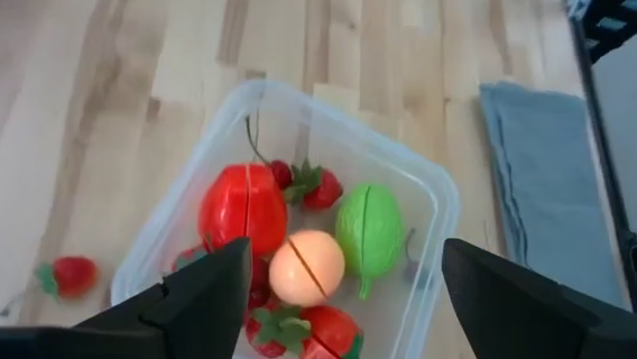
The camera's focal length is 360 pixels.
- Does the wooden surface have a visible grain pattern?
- Yes, it does.
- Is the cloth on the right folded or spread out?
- The cloth is folded.
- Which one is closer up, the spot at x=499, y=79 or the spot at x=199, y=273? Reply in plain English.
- The spot at x=199, y=273, it seems.
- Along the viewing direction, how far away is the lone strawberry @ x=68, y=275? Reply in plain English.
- The camera is 21.8 centimetres from the lone strawberry @ x=68, y=275.
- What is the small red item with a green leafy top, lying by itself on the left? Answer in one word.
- Strawberry
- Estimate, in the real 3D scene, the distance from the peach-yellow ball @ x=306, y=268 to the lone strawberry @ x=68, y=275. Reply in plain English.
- Estimated: 14.6 centimetres.
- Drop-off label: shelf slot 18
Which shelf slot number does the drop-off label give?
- The label gives shelf slot 18.
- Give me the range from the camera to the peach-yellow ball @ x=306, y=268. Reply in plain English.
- Looks like 21.8 centimetres.
